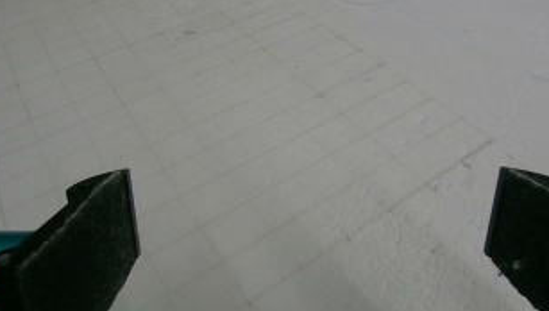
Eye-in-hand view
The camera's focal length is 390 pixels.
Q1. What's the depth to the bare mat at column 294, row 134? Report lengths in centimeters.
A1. Maybe 20.0 cm.

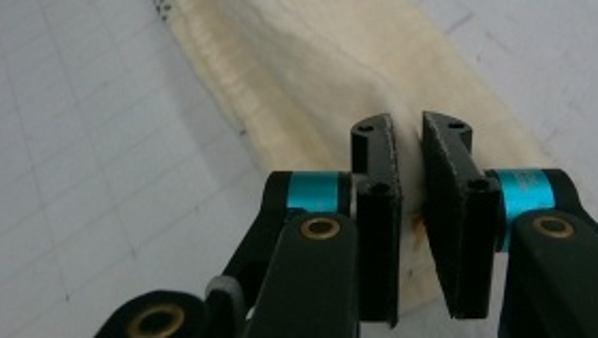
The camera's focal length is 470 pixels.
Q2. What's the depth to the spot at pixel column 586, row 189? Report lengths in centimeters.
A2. Maybe 12.0 cm.

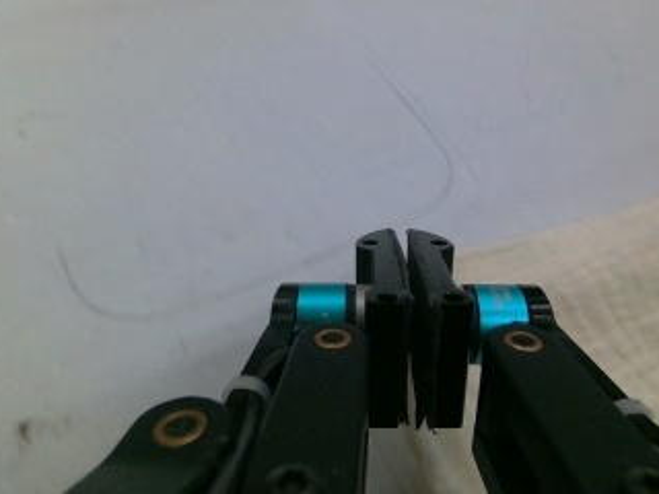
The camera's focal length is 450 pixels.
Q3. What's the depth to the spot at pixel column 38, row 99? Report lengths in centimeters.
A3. Maybe 18.4 cm.

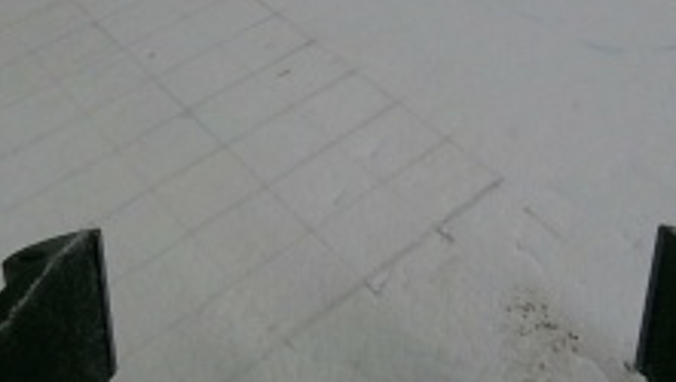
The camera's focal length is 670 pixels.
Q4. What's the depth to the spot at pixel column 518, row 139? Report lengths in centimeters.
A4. Maybe 18.5 cm.

